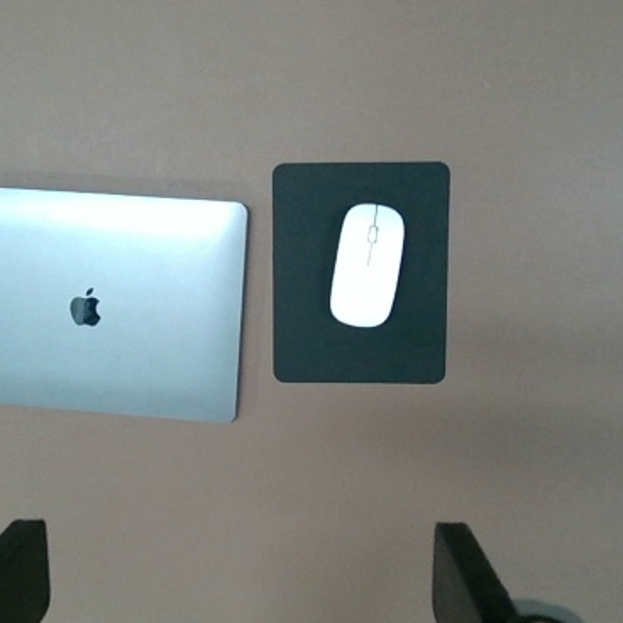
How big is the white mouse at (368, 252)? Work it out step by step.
True size ≈ 11.1 cm
Edge pixels: (357, 325), (377, 204)
Size in pixels = √((377 - 357)² + (325 - 204)²) = 123 px
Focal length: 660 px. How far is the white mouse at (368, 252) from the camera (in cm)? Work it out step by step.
Distance = focal length × true size / size in pixels = 660 × 11.1 / 123 = 59.6 cm
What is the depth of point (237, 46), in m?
0.60
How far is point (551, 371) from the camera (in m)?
0.62
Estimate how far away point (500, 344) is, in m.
0.62
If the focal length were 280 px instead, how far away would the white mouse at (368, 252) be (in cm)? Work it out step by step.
Distance = focal length × true size / size in pixels = 280 × 11.1 / 123 = 25.3 cm
